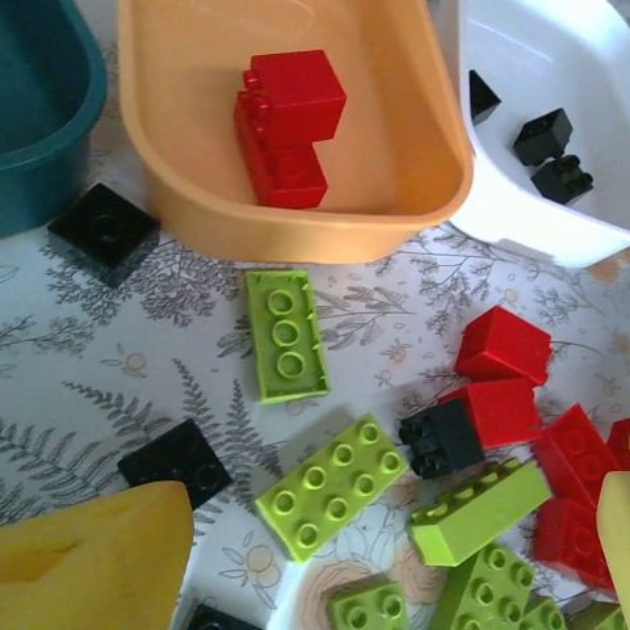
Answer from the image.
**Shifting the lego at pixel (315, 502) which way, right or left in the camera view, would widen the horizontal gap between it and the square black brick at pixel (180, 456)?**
right

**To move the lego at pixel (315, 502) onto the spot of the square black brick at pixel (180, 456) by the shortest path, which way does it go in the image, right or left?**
left

